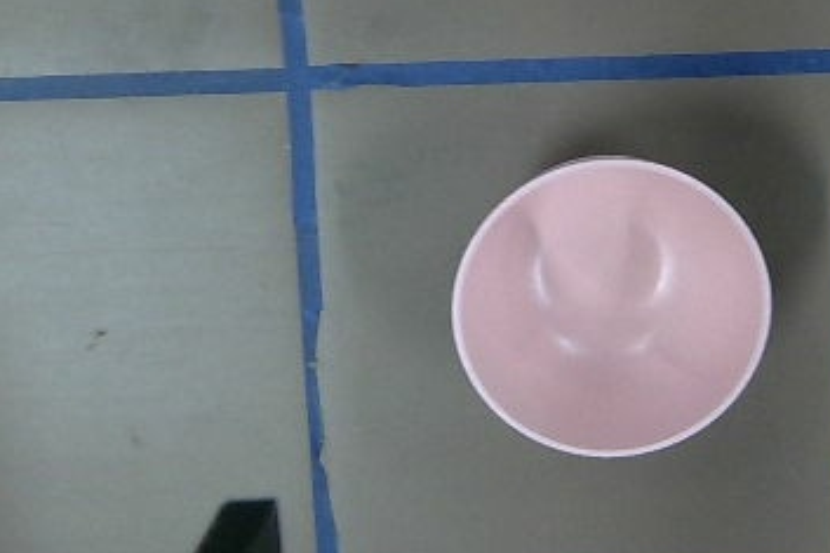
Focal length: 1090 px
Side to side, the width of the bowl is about 12 centimetres.
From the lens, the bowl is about 47 centimetres away.
